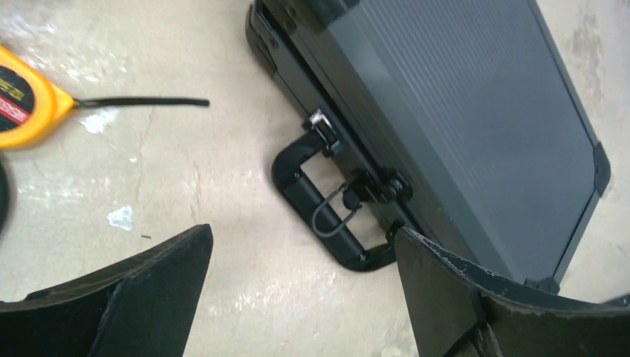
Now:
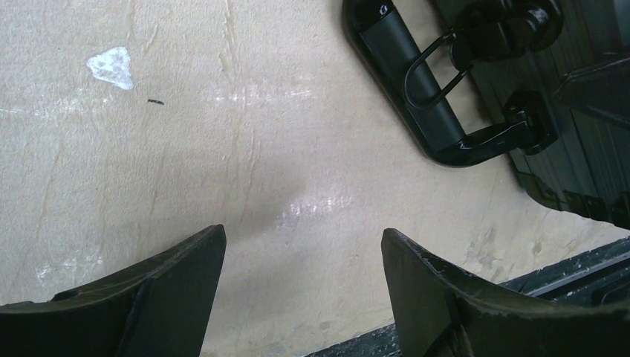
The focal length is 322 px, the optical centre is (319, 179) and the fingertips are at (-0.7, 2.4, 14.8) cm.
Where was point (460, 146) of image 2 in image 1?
[361, 258]
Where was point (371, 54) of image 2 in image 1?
[290, 200]
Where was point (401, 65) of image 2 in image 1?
[311, 207]
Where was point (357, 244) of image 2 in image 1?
[288, 332]
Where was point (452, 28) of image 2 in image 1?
[346, 181]
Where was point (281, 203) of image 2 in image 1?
[228, 301]
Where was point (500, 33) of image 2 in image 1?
[370, 193]
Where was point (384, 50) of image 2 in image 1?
[299, 198]
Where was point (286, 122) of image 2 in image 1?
[233, 245]
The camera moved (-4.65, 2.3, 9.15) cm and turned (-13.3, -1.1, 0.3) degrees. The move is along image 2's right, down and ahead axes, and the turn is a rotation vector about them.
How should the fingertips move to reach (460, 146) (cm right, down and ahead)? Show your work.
Same point in image 1: (361, 258)
Lens distortion: small
Corrected for the turn = (361, 258) rotated by (13.3, 1.1, -0.3) degrees = (366, 182)
Shift in x = 366 - 460 = -94 px
Pixels from centre = 366 - 319 = 47 px
Depth = (focal length * move right - pixels from centre * move ahead) / shift = (322 * (-4.65) - 47 * 9.15) / (-94) = (-1497.3 - 430.05) / (-94) = -1927.35 / (-94) = 20.5 cm
Right of the camera: about 9.1 cm
Down from the camera: about -2.2 cm
From the fingertips = (right, down, depth) - fingertips = (9.1, -2.2, 20.5) - (-0.7, 2.4, 14.8) = (9.8, -4.6, 5.7) cm
Between the fingers? no
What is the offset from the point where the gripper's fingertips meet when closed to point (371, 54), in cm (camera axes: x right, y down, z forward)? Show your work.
Same point in image 1: (290, 200)
Lens distortion: small
Corrected for the turn = (290, 200) rotated by (13.3, 1.1, -0.3) degrees = (296, 125)
Shift in x = 296 - 371 = -75 px
Pixels from centre = 296 - 319 = -23 px
Depth = (focal length * move right - pixels from centre * move ahead) / shift = (322 * (-4.65) - (-23) * 9.15) / (-75) = (-1497.3 - (-210.45)) / (-75) = -1286.85 / (-75) = 17.2 cm
Right of the camera = (x - centre x) * depth / focal length = (371 - 319) * 17.2 / 322 = 2.8 cm
Down from the camera = (y - centre y) * depth / focal length = (54 - 179) * 17.2 / 322 = -6.7 cm
From the fingertips = (right, down, depth) - fingertips = (2.8, -6.7, 17.2) - (-0.7, 2.4, 14.8) = (3.5, -9.1, 2.4) cm
Between the fingers? no
